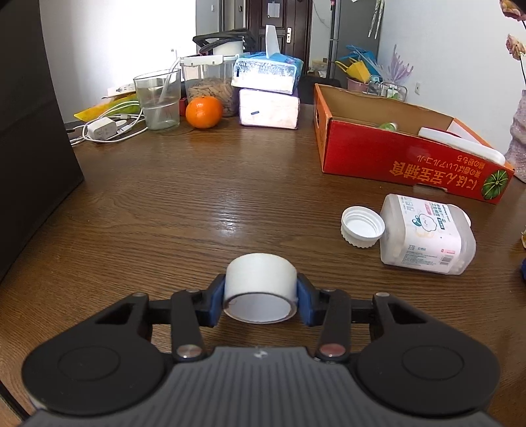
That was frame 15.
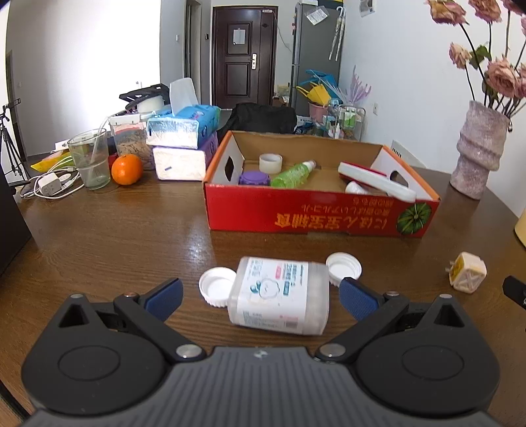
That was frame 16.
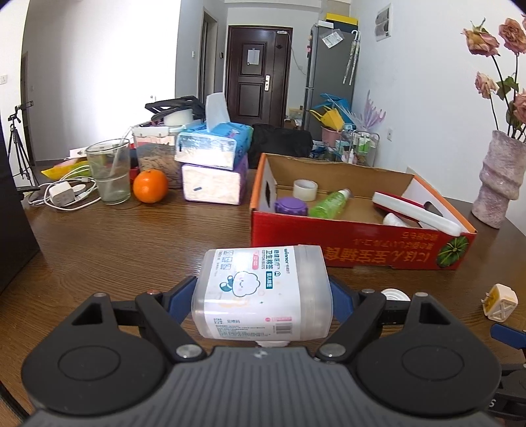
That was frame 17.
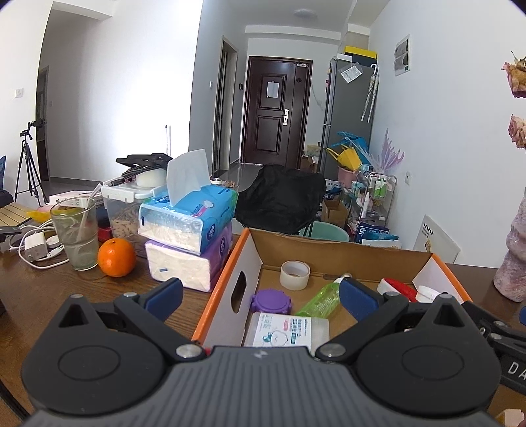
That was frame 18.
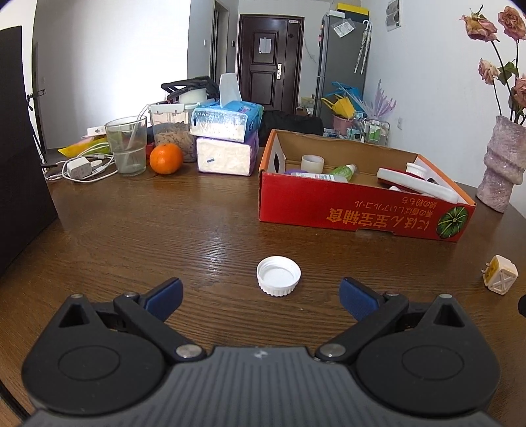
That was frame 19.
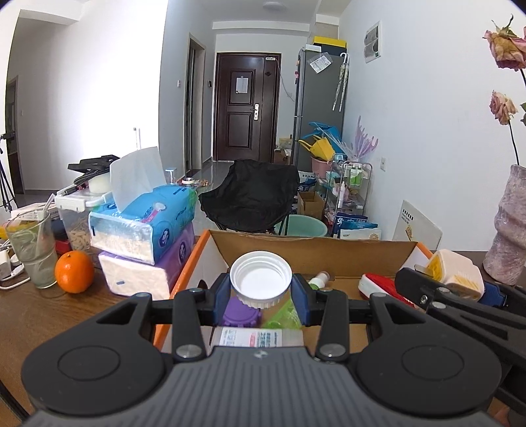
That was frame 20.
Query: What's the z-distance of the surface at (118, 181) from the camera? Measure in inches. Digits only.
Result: 9.3
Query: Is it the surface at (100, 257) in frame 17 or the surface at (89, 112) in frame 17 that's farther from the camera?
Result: surface at (89, 112) in frame 17
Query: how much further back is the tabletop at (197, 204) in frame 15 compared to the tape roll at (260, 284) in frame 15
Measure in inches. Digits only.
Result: 5.0
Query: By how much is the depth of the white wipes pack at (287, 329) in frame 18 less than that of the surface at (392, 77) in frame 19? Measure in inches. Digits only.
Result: 56.0
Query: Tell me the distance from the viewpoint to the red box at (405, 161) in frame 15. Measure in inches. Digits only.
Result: 10.2
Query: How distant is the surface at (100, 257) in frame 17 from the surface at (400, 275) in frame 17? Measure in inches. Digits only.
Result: 15.7
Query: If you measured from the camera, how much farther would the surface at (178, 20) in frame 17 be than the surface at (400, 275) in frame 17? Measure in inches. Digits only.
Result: 60.3
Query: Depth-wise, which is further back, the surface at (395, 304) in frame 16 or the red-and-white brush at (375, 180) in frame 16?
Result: red-and-white brush at (375, 180) in frame 16
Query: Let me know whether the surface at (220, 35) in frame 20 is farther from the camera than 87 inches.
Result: Yes.
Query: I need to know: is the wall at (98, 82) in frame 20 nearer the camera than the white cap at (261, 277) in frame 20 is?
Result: No.
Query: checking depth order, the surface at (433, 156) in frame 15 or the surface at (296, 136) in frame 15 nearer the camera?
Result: surface at (433, 156) in frame 15
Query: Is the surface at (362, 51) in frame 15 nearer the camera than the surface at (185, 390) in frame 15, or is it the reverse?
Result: surface at (185, 390) in frame 15
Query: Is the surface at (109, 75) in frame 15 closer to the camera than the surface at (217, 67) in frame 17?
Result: Yes.
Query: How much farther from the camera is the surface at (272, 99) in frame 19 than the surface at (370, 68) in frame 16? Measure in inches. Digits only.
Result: 104.4
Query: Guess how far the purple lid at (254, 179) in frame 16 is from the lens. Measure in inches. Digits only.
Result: 16.0
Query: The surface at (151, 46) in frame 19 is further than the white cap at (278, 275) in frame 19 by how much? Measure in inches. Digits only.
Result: 70.6
